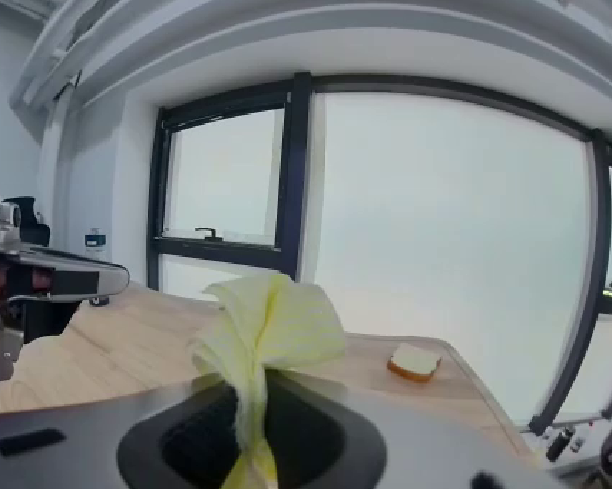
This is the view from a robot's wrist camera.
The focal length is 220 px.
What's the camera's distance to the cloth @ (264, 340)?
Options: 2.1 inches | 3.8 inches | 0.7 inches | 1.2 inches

3.8 inches

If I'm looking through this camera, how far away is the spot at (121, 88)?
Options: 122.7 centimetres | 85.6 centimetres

85.6 centimetres

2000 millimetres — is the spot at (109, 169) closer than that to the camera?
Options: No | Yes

Yes

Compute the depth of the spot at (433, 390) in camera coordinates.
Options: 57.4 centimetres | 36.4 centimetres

36.4 centimetres

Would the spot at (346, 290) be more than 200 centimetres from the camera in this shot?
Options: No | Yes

No

